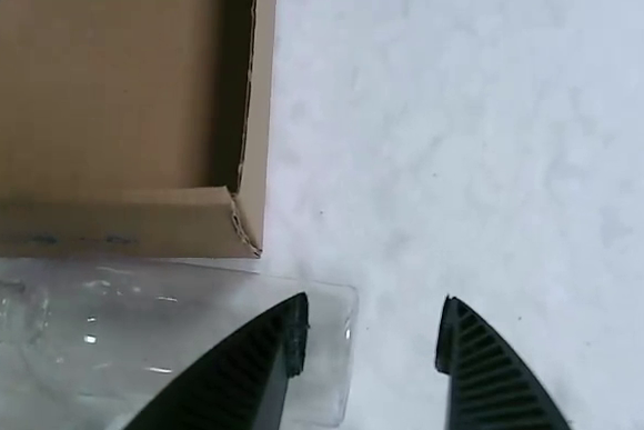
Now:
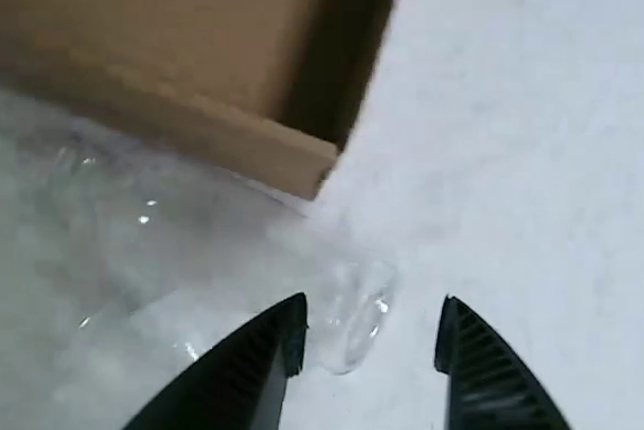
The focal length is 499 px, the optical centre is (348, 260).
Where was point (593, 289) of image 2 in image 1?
[584, 236]
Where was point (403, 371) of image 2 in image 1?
[407, 395]
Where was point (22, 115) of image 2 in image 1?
out of view
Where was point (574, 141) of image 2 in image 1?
[505, 97]
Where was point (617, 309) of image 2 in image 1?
[621, 248]
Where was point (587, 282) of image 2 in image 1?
[575, 231]
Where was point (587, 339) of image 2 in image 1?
[600, 291]
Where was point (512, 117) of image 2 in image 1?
[431, 98]
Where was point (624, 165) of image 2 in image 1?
[567, 100]
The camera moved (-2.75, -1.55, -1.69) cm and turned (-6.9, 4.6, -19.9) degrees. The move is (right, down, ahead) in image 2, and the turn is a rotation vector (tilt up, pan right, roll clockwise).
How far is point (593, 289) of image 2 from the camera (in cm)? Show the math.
Match in image 1: (584, 236)
Lens distortion: small
Corrected for the turn = (584, 236) rotated by (6.9, -4.6, 19.9) degrees = (542, 251)
Shift in x = 542 - 593 = -51 px
Pixels from centre = 542 - 348 = 194 px
Depth = (focal length * move right - pixels from centre * move ahead) / shift = (499 * (-2.75) - 194 * (-1.69)) / (-51) = (-1372.25 - (-327.86)) / (-51) = -1044.39 / (-51) = 20.5 cm
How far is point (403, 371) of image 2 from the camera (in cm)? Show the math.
Match in image 1: (407, 395)
Lens distortion: small
Corrected for the turn = (407, 395) rotated by (6.9, -4.6, 19.9) degrees = (329, 338)
Shift in x = 329 - 403 = -74 px
Pixels from centre = 329 - 348 = -19 px
Depth = (focal length * move right - pixels from centre * move ahead) / shift = (499 * (-2.75) - (-19) * (-1.69)) / (-74) = (-1372.25 - 32.11) / (-74) = -1404.36 / (-74) = 19.0 cm
